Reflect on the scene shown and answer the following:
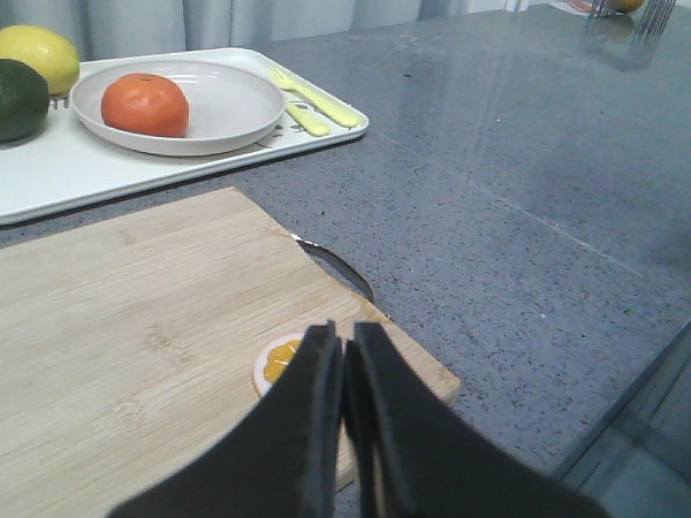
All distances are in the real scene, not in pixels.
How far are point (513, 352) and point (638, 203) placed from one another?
0.902 feet

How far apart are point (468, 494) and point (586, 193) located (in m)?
0.532

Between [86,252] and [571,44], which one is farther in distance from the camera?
[571,44]

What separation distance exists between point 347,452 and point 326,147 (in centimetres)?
37.6

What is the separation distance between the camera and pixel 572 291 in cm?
41.6

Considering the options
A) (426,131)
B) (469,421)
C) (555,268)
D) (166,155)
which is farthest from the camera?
(426,131)

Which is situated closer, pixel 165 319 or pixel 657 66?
pixel 165 319

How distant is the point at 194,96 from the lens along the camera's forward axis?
1.997 feet

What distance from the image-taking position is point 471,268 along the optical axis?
0.422 m

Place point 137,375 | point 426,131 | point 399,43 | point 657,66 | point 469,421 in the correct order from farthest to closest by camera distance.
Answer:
point 657,66, point 399,43, point 426,131, point 469,421, point 137,375

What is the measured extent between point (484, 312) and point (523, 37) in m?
0.787

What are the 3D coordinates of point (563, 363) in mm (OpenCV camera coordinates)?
(135, 64, 355)

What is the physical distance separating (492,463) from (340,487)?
191 millimetres

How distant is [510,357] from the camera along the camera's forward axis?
35.3cm

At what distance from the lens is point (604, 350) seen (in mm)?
369

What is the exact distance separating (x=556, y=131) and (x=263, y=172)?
1.194 feet

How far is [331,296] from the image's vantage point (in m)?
0.354

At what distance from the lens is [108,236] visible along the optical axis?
1.231 feet

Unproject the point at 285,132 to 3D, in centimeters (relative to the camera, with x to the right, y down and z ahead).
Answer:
(-6.1, -12.7, 56.3)

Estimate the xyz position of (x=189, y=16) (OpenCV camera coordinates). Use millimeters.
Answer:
(-206, -320, 734)

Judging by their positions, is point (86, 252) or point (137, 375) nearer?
point (137, 375)

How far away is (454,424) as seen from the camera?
0.267ft

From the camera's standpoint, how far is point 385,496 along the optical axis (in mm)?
74
